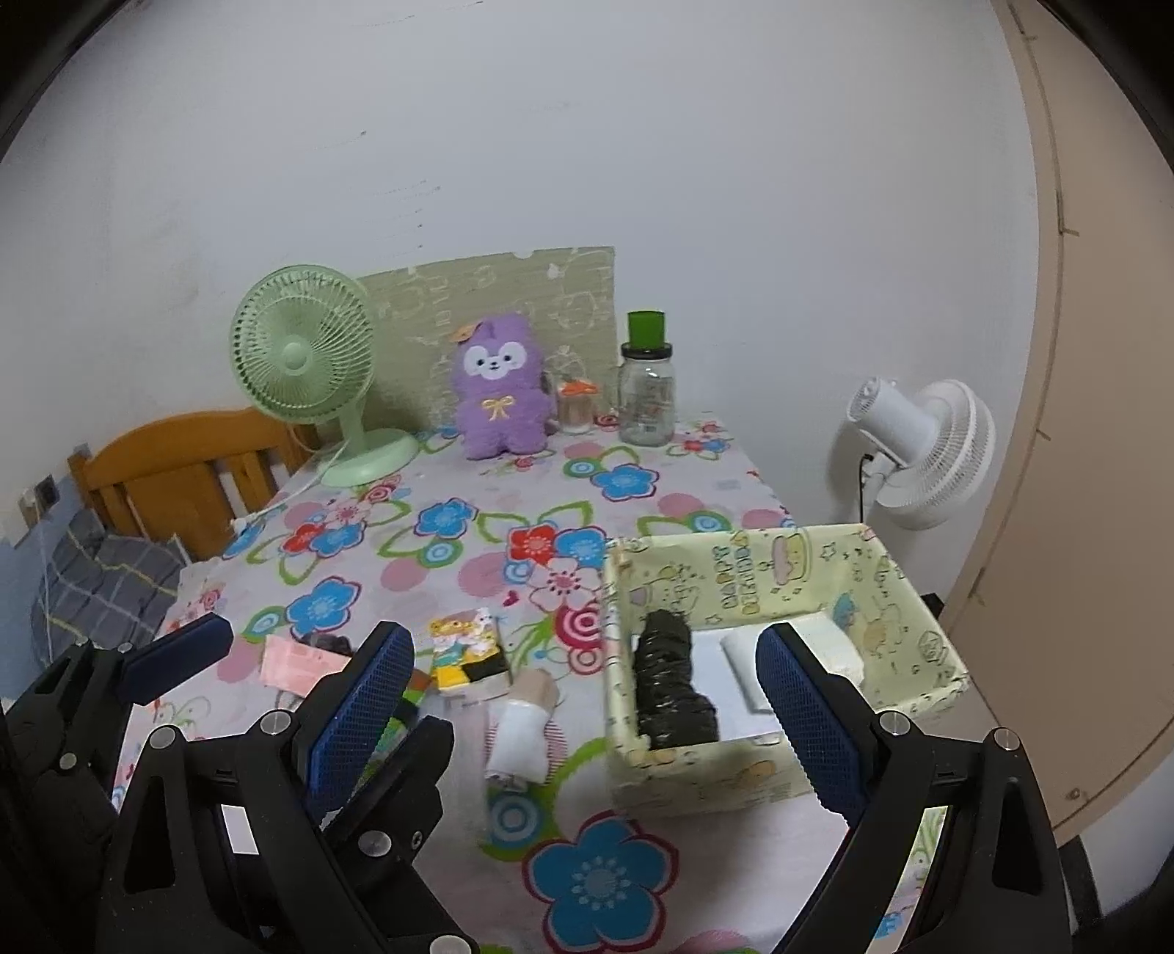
| true width of the purple plush toy | 0.13 meters |
| less depth (the green fan vs the pale yellow fabric box) | the pale yellow fabric box |
| nearer the camera, the flowered tablecloth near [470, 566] or the purple plush toy | the flowered tablecloth |
| depth of the dark rolled cloth | 0.25 meters |
| the flat pink packet z distance from camera | 0.27 meters |
